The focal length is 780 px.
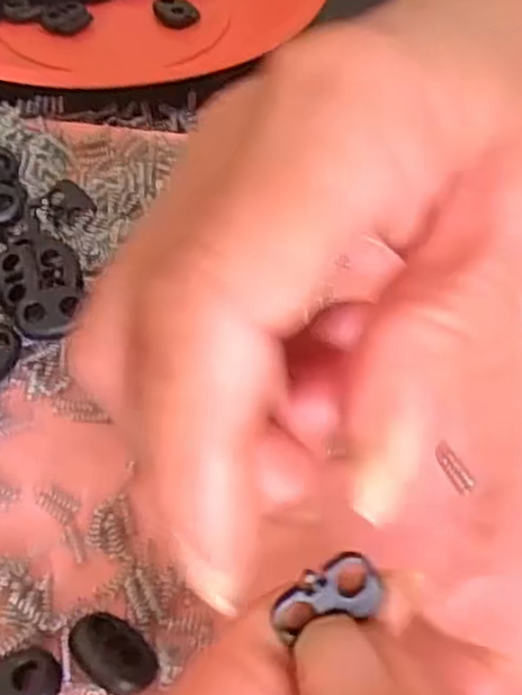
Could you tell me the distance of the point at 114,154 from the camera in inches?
11.65

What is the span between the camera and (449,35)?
182 millimetres

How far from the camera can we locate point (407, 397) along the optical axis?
0.12 meters

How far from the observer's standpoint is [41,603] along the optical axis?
190mm

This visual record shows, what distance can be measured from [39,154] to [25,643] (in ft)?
0.57

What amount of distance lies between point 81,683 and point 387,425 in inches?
4.06

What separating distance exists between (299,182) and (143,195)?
17.5 cm

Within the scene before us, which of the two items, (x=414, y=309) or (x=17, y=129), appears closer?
(x=414, y=309)

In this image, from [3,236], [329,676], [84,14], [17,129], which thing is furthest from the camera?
[84,14]

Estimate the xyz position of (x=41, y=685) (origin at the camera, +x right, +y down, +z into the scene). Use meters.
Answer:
(-0.047, 0.073, 0.175)

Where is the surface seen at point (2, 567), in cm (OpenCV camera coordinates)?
(-6.1, 5.3, 19.5)

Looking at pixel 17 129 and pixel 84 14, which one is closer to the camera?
pixel 17 129

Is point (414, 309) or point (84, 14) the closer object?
point (414, 309)

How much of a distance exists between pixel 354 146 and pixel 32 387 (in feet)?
0.48

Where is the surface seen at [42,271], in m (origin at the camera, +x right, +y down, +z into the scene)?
(-0.066, -0.023, 0.242)

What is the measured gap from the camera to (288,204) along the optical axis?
0.11 meters

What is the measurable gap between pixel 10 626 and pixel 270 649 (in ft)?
0.28

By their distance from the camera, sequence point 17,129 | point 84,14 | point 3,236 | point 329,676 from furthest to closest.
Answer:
point 84,14
point 17,129
point 3,236
point 329,676

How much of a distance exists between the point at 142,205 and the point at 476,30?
0.444 ft

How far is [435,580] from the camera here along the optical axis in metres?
0.20

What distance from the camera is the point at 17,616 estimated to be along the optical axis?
185mm

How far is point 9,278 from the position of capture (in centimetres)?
24.1

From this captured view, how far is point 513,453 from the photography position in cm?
21.1
